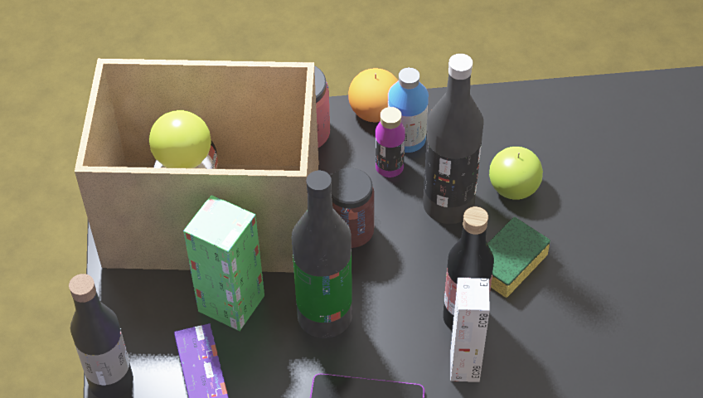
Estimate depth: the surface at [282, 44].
10.1 feet.
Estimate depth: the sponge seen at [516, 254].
6.0 feet.
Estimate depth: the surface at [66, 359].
8.4 feet.
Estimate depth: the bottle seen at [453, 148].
5.8 feet.
